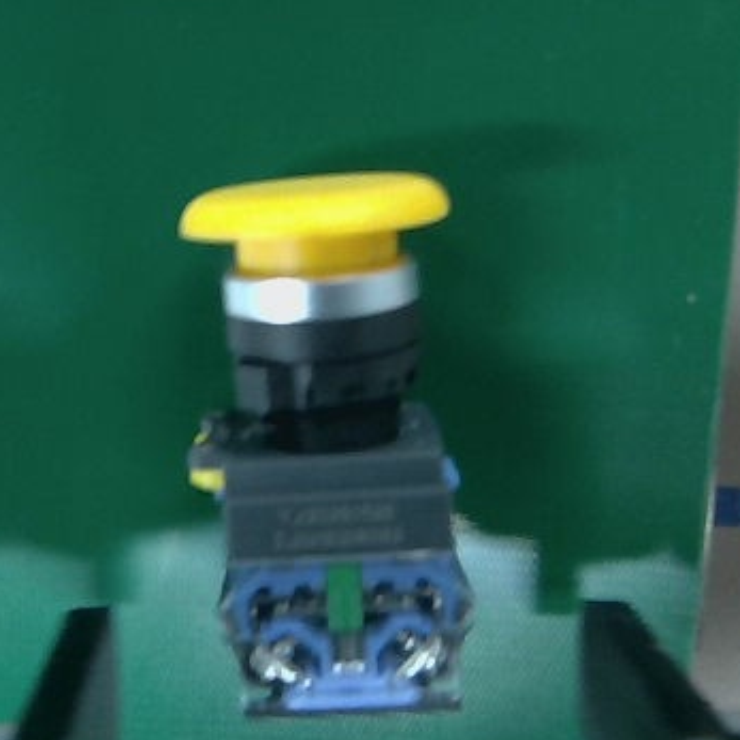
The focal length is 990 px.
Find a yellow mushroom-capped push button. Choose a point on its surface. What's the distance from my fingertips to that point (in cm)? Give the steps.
Where the fingertips would meet: pixel (342, 646), depth ≈ 16.0 cm
Yellow mushroom-capped push button: pixel (325, 224), depth ≈ 13.3 cm
Ahead = object depth - fingertip depth = 13.3 - 16.0 = -2.7 cm
Right of the fingertips ≈ -0.4 cm
Down from the fingertips ≈ -6.6 cm
Straight-line distance = sqrt(ahead^2 + right^2 + down^2) = sqrt((-2.7)^2 + (-0.4)^2 + (-6.6)^2) = 7.1 cm
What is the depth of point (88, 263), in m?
0.162
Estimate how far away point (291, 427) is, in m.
0.136
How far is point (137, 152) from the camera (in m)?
0.159
